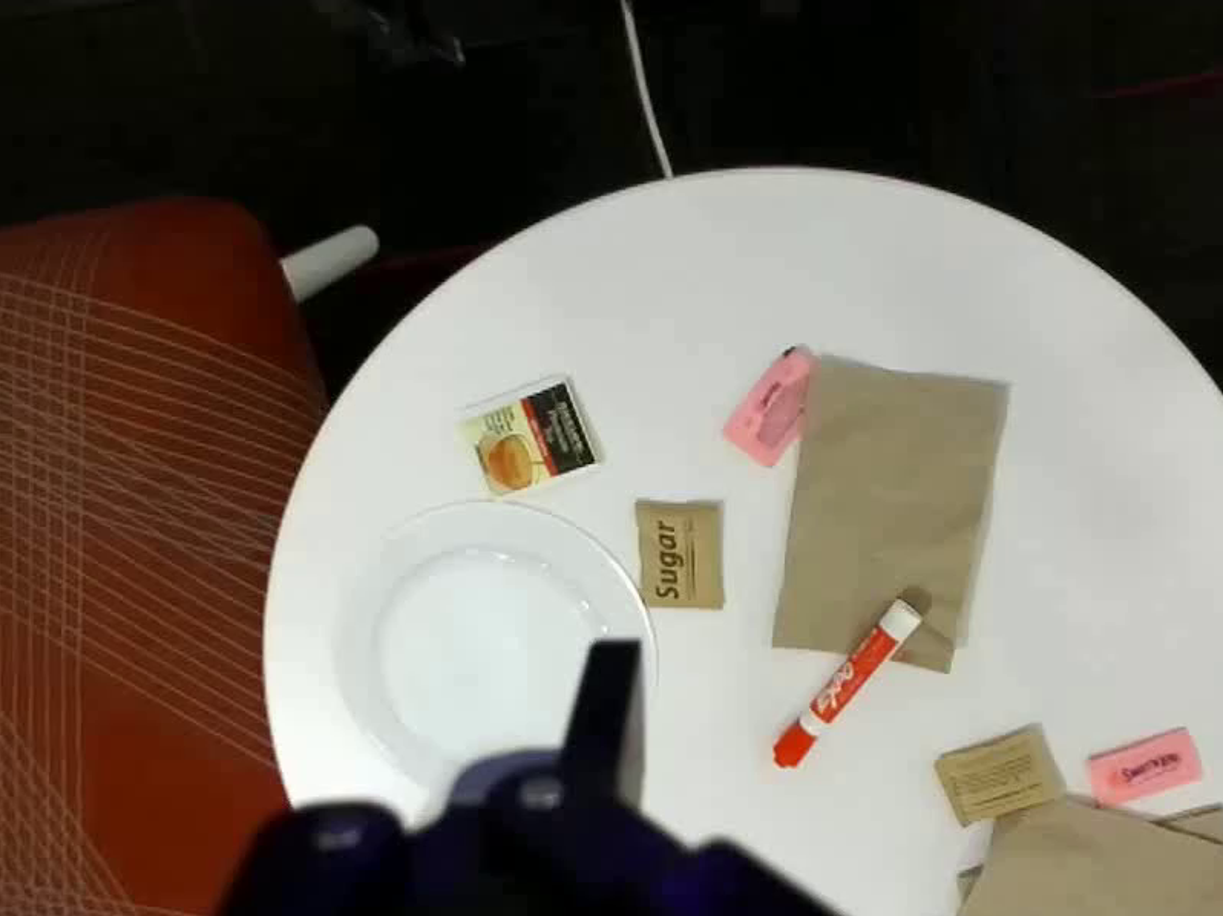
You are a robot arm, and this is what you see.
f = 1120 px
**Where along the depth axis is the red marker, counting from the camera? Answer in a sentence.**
Along the camera's viewing axis, the red marker is 63.8 cm out.

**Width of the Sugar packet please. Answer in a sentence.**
In reality, the Sugar packet is 4.7 cm wide.

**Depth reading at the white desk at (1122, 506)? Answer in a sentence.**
Measured from the camera, the white desk is 62.4 cm away.

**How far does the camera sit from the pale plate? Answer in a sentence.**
The pale plate lies at roughly 64.7 cm from the camera.

